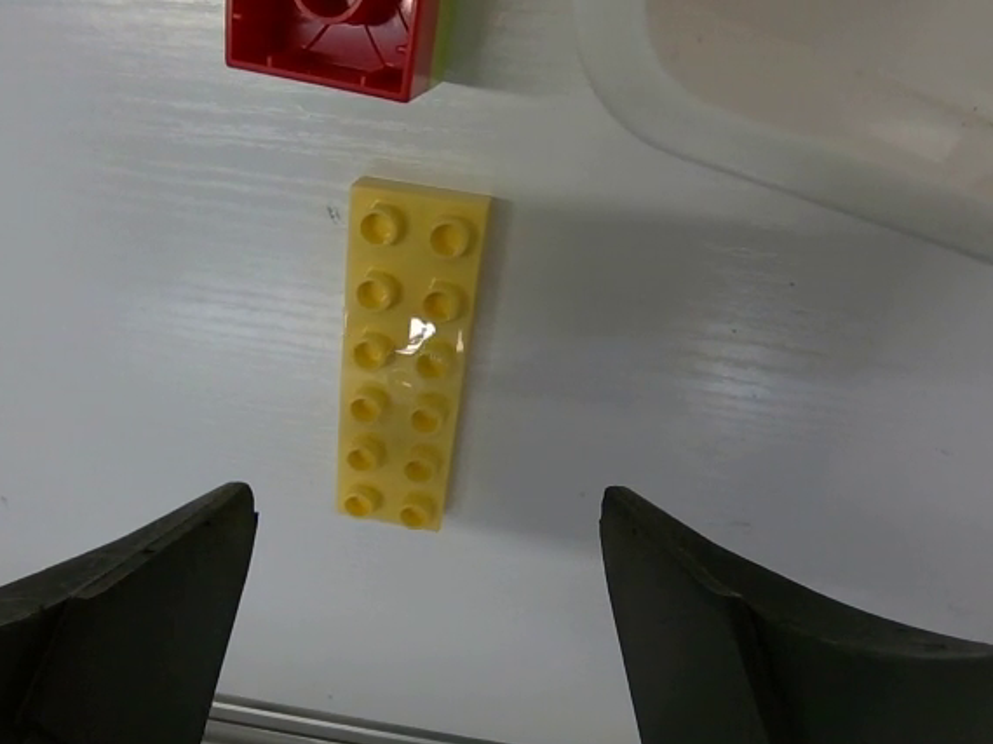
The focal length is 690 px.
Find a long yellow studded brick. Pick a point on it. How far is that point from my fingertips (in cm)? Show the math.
Where the fingertips would meet: at (424, 501), depth ~ 14.9 cm
Long yellow studded brick: at (410, 358), depth ~ 17.2 cm
Ahead = object depth - fingertip depth = 17.2 - 14.9 = 2.3 cm
Right of the fingertips ~ -0.4 cm
Down from the fingertips ~ -3.3 cm
Straight-line distance = sqrt(ahead**2 + right**2 + down**2) = sqrt(2.3**2 + (-0.4)**2 + (-3.3)**2) = 4.0 cm
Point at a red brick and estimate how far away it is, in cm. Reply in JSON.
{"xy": [335, 37], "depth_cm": 11.4}
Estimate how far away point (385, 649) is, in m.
0.242
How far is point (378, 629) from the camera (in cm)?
23.7
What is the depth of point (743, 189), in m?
0.150
